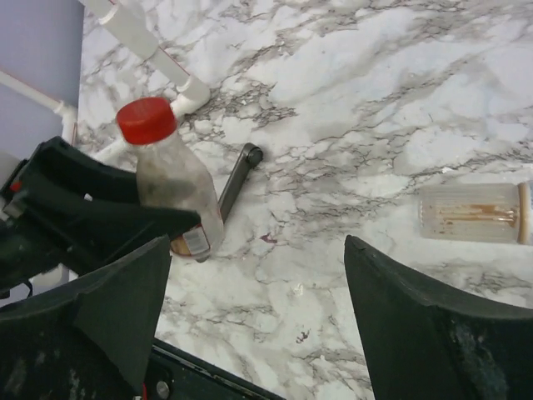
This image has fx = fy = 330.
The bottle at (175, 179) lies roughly 132 millimeters from the fingertips.
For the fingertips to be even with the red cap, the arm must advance 106 millimeters.
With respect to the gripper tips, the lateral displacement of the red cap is 78 millimeters to the left.
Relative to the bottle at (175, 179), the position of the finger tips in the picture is lower.
